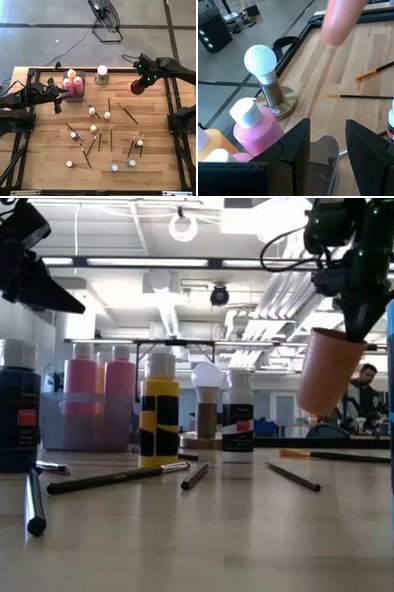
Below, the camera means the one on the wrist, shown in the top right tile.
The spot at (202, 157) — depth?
about 19.9cm
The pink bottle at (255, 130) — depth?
about 20.0cm
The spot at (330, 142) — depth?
about 23.4cm
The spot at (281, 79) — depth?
about 51.4cm
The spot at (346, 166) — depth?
about 27.5cm
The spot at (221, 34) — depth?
about 329.4cm
